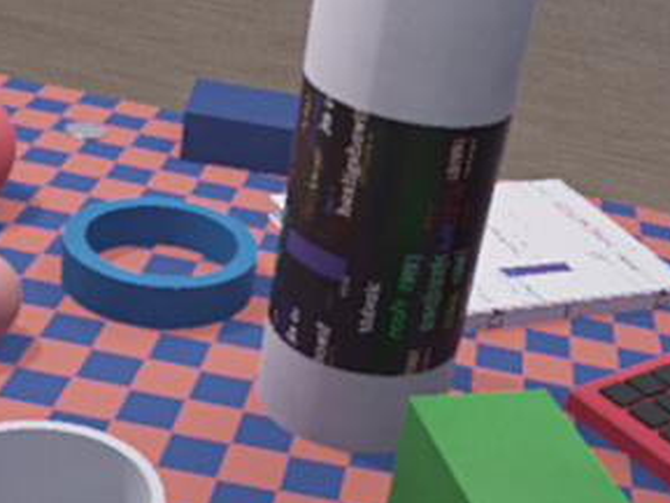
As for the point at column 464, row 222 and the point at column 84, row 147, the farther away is the point at column 84, row 147.
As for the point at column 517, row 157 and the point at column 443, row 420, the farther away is the point at column 517, row 157.
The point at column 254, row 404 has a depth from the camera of 56.9 cm.
